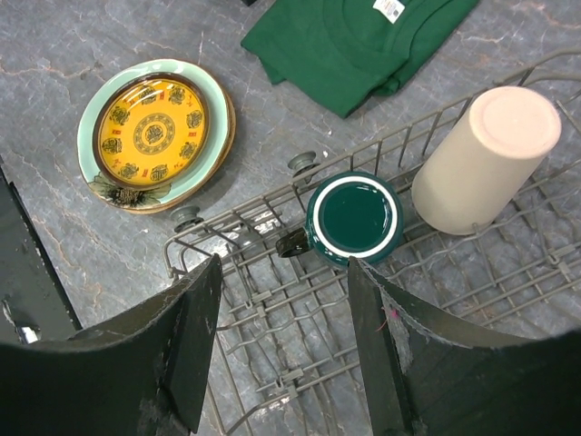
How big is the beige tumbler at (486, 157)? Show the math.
True size: about 14.1 cm
Edges: (432, 225), (538, 93)
Size in the image = sqrt((538 - 432)^2 + (225 - 93)^2) = 169 px
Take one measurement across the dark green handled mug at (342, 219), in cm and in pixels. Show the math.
True size: about 7.9 cm
Edges: (335, 264), (350, 172)
Size in the image = sqrt((350 - 335)^2 + (264 - 172)^2) = 93 px
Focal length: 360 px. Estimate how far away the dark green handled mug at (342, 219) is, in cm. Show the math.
Distance from the camera = focal length * true size / size in the image = 360 * 7.9 / 93 = 30.6 cm
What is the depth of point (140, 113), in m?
0.440
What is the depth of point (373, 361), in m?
0.108
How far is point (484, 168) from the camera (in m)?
0.257
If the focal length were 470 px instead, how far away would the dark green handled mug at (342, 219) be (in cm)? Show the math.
Distance from the camera = focal length * true size / size in the image = 470 * 7.9 / 93 = 39.9 cm
